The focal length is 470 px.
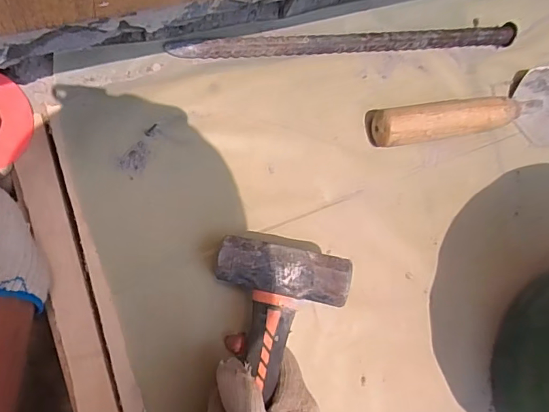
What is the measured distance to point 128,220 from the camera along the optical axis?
382 millimetres

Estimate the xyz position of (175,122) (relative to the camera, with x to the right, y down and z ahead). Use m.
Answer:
(-0.086, -0.072, 0.398)

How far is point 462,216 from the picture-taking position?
47.5 cm

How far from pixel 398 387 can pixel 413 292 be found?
0.086 metres

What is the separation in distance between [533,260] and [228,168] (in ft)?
1.003

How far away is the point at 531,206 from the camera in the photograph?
495 mm

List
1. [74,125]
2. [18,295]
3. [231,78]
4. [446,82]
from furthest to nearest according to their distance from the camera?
[446,82] → [231,78] → [74,125] → [18,295]

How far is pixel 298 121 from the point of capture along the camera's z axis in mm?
436

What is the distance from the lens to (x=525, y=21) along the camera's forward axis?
507 mm

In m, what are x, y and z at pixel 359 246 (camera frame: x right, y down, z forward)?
(0.073, 0.037, 0.439)

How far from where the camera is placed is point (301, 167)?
1.428 feet

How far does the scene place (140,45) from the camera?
1.285ft

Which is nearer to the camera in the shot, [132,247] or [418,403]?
[132,247]

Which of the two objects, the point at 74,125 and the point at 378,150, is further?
the point at 378,150

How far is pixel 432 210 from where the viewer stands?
0.464m

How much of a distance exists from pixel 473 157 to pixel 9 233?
1.352ft

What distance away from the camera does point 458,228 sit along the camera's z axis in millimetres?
473

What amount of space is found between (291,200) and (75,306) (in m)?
0.210

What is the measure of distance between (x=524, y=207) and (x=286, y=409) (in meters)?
0.304

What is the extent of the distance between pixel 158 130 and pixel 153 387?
0.710 ft

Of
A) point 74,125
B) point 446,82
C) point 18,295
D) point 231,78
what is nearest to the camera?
point 18,295

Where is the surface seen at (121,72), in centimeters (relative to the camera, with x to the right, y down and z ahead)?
(-13.1, -11.5, 39.1)
